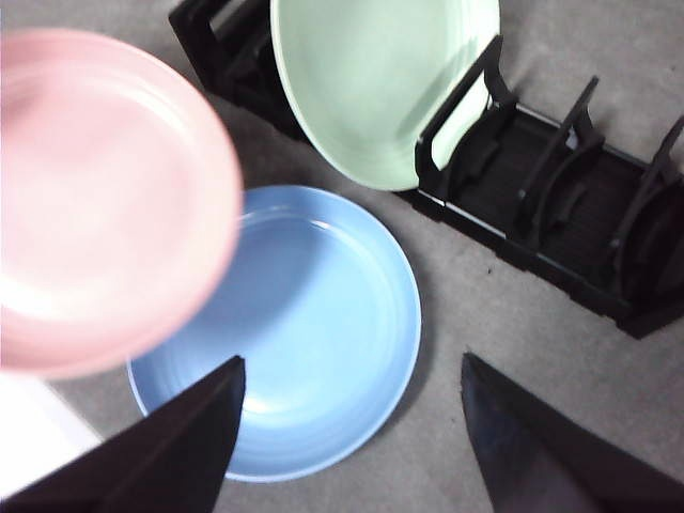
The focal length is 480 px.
Input: Along the approach direction, how far must the gripper still advance to reach the blue plate @ x=314, y=304? Answer in cm.
Output: 20.4
Input: Is the pink plate @ x=122, y=186 within a radius of 20 centimeters around the gripper fingertips? Yes or no?
Output: No
Input: Measure the sideways offset of the blue plate @ x=314, y=304 from the jaws. Answer in cm.
Output: 2.6 to the left
